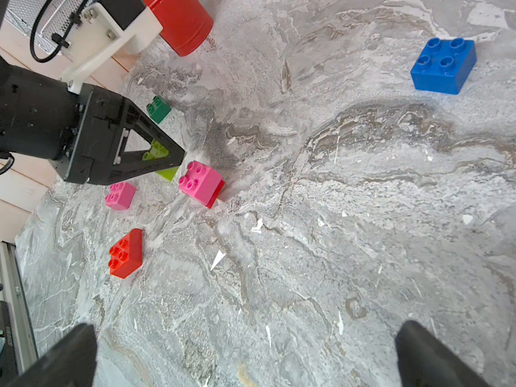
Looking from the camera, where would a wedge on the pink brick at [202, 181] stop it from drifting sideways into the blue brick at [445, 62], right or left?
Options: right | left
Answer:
right
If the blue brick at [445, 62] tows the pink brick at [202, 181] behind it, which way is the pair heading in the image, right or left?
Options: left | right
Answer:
right
